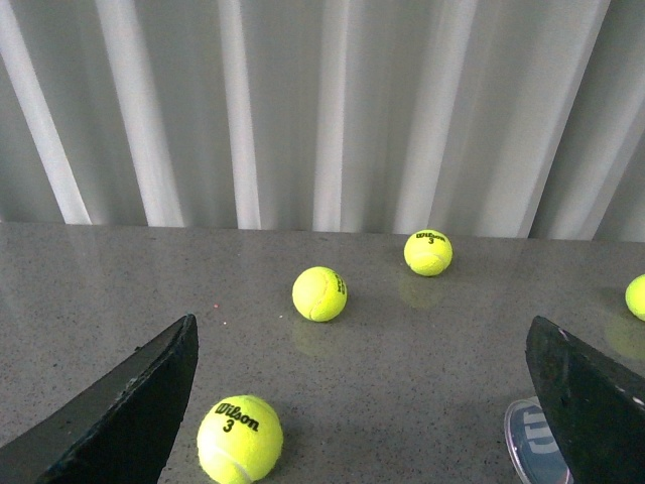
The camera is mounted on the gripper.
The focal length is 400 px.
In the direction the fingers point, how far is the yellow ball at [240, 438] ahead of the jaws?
0.113 m.
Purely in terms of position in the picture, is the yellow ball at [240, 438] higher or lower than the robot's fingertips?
Lower.
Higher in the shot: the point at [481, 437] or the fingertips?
The fingertips.
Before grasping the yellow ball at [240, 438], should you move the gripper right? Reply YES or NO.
NO.
